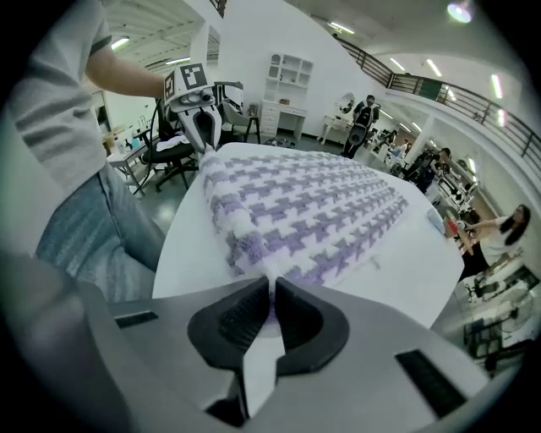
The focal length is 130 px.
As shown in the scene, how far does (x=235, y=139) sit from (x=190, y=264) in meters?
2.875

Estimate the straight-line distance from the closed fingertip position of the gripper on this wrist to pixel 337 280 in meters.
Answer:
0.109

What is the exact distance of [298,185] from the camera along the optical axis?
0.248m

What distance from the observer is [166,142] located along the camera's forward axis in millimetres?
1438

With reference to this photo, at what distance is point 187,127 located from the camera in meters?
0.199

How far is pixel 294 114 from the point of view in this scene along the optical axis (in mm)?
2971

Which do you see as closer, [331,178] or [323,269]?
[323,269]

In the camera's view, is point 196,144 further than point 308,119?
No

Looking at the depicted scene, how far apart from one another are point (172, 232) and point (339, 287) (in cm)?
26.0

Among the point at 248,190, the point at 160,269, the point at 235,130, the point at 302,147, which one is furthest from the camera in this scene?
the point at 302,147

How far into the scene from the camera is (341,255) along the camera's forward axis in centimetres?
16.5

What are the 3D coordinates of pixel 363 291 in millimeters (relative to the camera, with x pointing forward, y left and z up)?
(155, -142, -115)

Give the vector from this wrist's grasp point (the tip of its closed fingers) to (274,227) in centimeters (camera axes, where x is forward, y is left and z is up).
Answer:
(7.2, -1.1, 3.8)

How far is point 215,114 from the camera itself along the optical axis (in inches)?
9.49

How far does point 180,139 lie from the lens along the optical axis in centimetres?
148.7

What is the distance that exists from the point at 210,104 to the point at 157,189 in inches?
85.34

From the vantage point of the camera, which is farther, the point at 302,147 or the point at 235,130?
the point at 302,147

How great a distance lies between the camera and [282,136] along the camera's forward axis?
330.1 cm

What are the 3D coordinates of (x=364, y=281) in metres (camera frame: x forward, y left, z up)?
(0.165, -0.149, -0.103)

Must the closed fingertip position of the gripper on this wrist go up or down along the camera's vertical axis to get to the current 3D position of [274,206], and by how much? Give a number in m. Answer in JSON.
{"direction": "up", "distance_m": 0.069}

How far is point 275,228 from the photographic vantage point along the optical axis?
0.177 metres

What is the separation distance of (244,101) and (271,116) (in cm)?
89.1

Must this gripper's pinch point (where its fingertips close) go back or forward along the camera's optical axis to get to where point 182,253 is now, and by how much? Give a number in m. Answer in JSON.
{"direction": "forward", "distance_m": 0.051}

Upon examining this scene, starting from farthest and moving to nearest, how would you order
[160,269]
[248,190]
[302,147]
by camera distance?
[302,147] > [248,190] > [160,269]

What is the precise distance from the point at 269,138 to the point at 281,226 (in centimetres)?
366.5

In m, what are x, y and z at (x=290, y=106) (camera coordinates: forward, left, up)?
(2.820, -0.510, 2.963)

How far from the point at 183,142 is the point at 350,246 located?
220.4 centimetres
